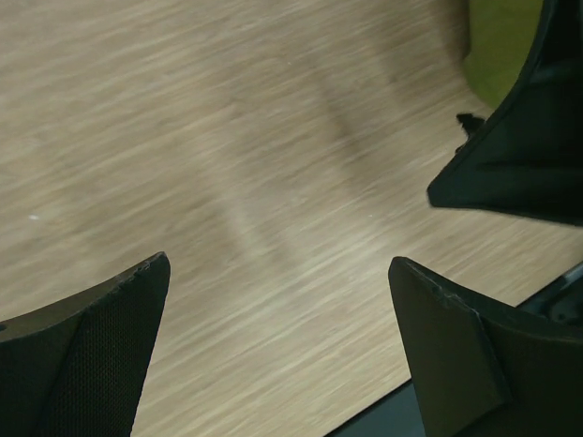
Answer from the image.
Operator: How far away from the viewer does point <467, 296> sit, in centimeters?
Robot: 10.1
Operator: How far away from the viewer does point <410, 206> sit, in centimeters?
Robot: 32.9
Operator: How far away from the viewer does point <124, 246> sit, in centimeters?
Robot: 27.8
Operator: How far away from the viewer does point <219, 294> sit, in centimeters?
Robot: 29.2
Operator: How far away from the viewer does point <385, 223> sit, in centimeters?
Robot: 32.4
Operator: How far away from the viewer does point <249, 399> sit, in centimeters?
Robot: 29.6
